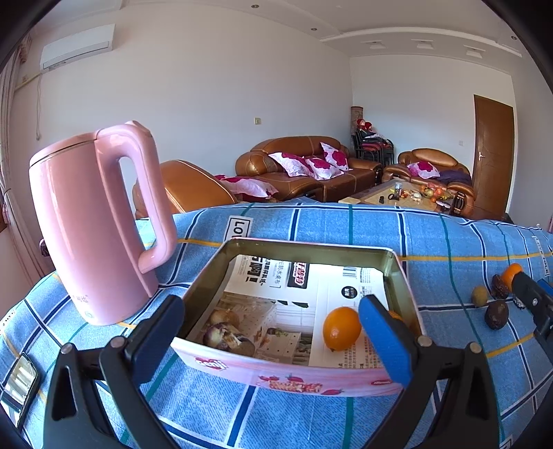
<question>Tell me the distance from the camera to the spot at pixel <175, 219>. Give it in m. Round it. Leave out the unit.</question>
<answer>0.3</answer>
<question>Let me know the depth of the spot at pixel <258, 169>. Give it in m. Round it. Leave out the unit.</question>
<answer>2.2</answer>
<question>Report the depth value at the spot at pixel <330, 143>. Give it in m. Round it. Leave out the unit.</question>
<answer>3.0</answer>
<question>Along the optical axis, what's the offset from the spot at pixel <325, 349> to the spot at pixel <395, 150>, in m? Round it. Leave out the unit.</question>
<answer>3.1</answer>
